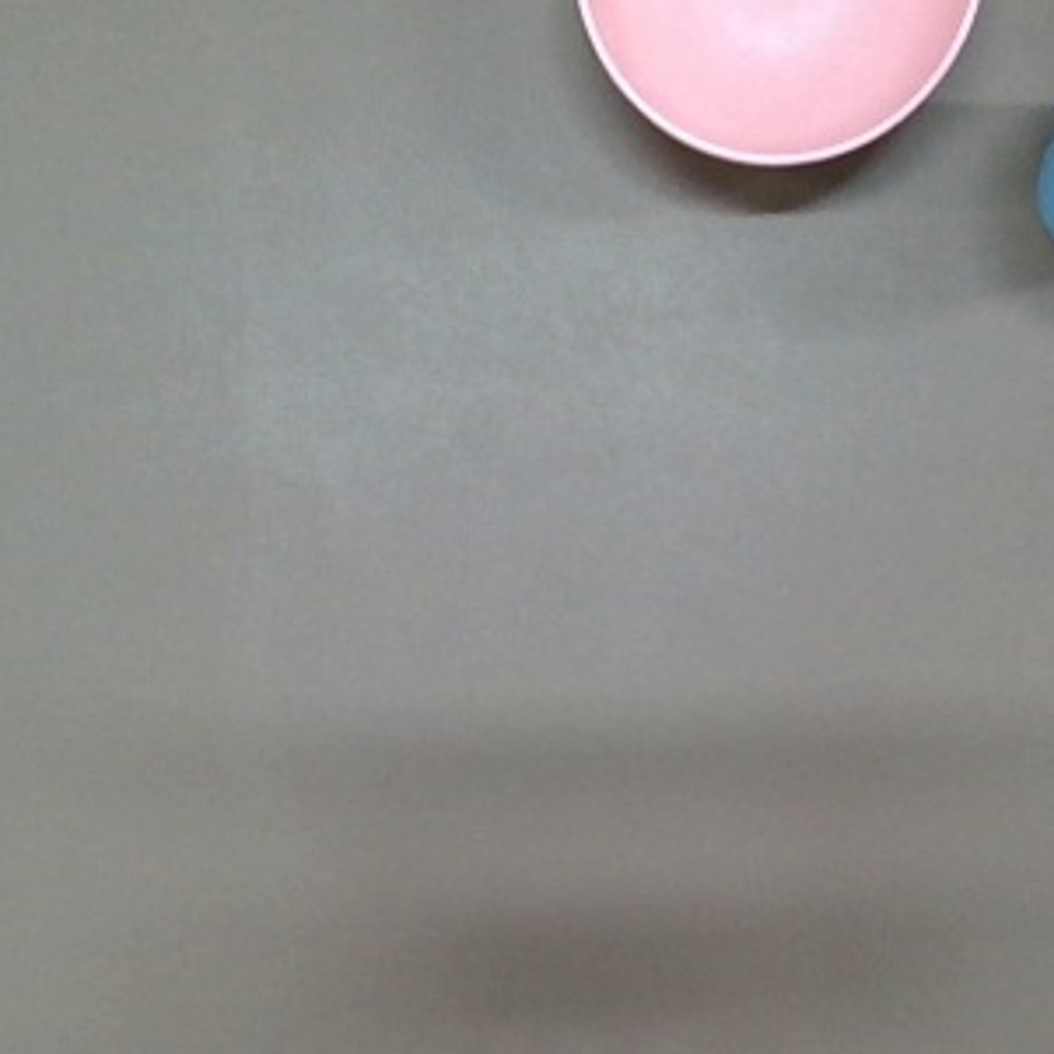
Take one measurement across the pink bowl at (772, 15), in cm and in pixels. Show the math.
Physical size: about 12.9 cm
Opposite edges: (586, 19), (971, 19)
Apparent size = 971 - 586 = 385 px
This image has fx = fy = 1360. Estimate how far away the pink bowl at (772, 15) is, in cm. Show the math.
Distance = focal length * physical size / apparent size = 1360 * 12.9 / 385 = 45.6 cm
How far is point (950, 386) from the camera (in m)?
0.512
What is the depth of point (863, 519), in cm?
52.1
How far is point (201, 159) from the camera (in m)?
0.503
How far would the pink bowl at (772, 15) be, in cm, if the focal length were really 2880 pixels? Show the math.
Distance = focal length * physical size / apparent size = 2880 * 12.9 / 385 = 96.5 cm
